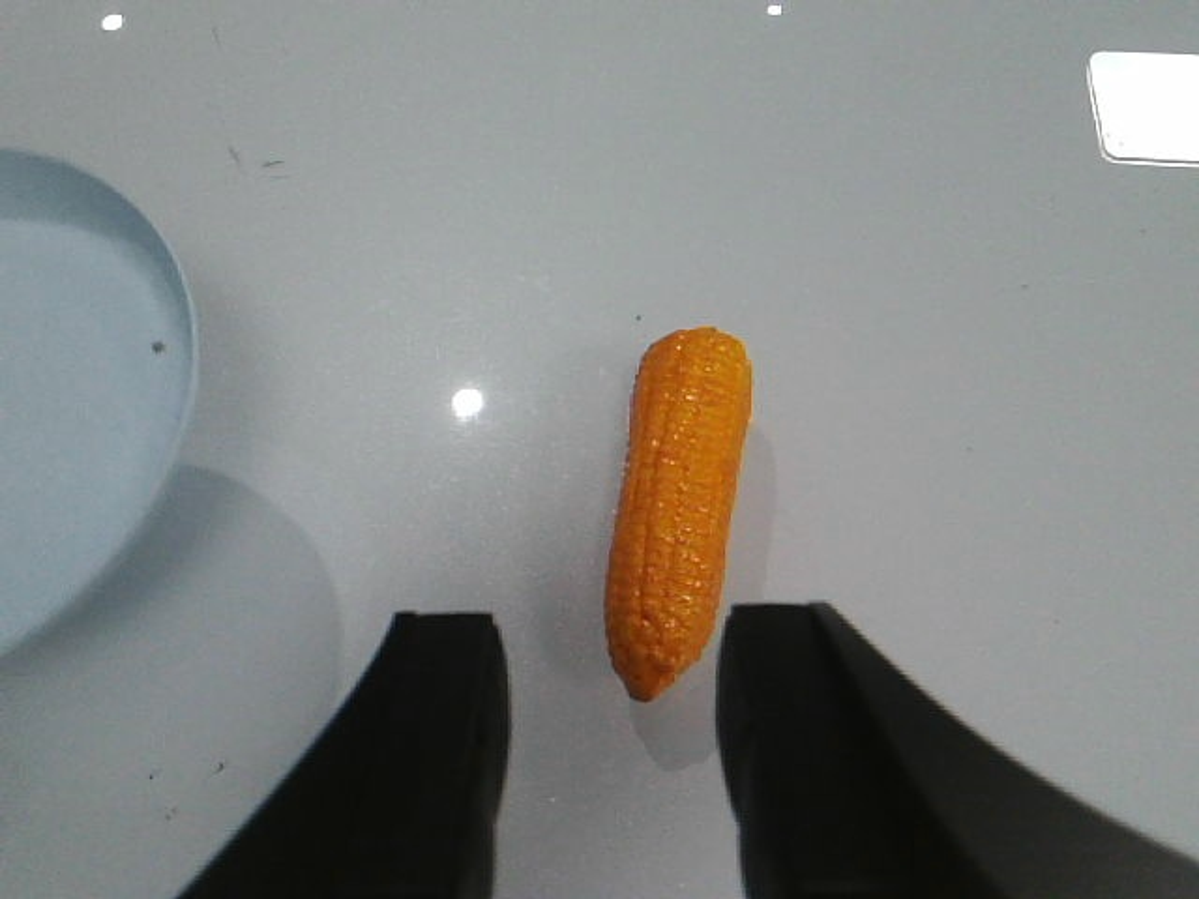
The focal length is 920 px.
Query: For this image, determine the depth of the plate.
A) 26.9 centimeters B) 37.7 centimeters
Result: B
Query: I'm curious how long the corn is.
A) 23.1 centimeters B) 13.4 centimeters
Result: B
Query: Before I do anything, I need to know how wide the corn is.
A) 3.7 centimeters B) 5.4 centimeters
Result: A
